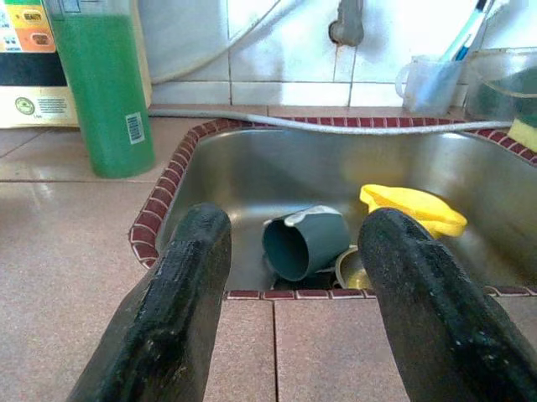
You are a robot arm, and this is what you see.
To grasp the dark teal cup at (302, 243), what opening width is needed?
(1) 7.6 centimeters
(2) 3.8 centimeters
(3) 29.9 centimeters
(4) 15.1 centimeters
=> (1)
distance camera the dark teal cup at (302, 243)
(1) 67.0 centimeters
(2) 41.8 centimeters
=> (2)
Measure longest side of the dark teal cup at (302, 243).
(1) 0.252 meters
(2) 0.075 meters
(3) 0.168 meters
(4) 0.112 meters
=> (4)
